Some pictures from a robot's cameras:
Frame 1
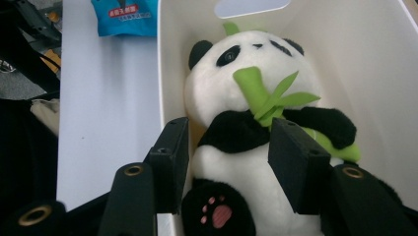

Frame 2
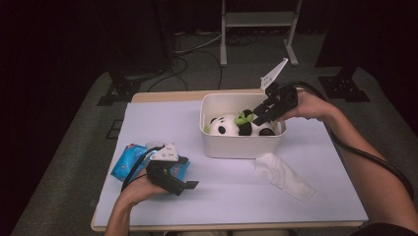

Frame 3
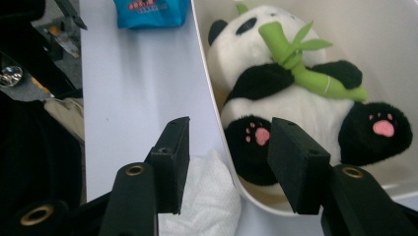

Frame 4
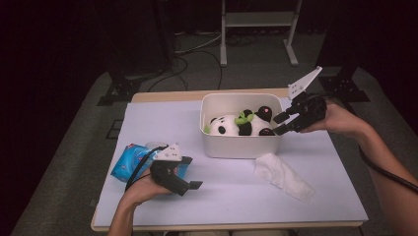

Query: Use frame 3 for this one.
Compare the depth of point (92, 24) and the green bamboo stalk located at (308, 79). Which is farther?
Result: Point (92, 24).
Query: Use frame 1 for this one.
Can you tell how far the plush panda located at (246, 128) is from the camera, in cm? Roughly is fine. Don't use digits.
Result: Sixteen centimetres.
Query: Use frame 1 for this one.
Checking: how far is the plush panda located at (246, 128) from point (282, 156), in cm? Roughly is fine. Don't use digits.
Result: Seven centimetres.
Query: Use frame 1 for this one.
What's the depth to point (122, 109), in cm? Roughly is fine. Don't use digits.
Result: Thirty-two centimetres.
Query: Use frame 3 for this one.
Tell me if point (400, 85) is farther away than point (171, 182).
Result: Yes.
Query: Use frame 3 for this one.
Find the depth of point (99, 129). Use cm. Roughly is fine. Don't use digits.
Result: Thirty-two centimetres.
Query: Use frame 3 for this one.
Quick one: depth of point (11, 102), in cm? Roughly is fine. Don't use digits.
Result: Forty-one centimetres.
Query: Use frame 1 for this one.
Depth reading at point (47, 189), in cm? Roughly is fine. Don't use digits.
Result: Thirty-eight centimetres.
